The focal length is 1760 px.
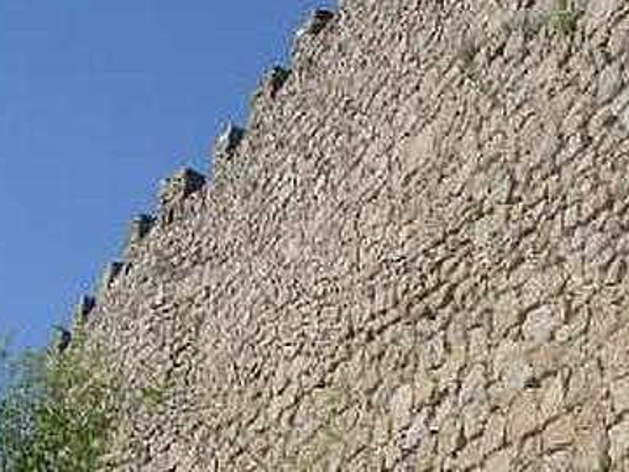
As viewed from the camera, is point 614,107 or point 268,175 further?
point 268,175

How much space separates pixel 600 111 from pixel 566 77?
60 centimetres

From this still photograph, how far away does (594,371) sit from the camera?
33.6 feet

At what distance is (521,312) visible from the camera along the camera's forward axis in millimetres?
11233

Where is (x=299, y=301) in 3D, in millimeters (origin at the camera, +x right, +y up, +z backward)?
(-124, -551, -14867)

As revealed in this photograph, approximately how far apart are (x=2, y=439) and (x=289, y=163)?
11.5 ft

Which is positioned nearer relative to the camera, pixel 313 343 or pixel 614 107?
pixel 614 107

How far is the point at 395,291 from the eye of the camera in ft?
43.0

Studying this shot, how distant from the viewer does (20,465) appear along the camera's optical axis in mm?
15470

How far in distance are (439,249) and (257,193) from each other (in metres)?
4.28

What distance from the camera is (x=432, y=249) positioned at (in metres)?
12.7

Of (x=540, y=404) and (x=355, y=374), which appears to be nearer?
(x=540, y=404)

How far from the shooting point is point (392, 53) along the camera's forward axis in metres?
14.4

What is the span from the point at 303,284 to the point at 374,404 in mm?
2163

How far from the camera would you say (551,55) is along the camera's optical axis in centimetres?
1177

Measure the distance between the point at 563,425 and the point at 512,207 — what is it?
191 centimetres

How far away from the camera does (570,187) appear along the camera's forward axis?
435 inches

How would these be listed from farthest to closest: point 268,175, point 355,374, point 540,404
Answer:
point 268,175 → point 355,374 → point 540,404

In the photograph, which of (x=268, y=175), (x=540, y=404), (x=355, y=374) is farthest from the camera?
(x=268, y=175)

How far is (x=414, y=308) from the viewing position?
41.8ft

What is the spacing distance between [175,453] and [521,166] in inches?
239

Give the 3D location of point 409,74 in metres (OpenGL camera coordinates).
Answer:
(0.75, 1.27, -13.93)

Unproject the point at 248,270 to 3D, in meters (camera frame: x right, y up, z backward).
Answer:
(-0.60, -0.31, -16.26)
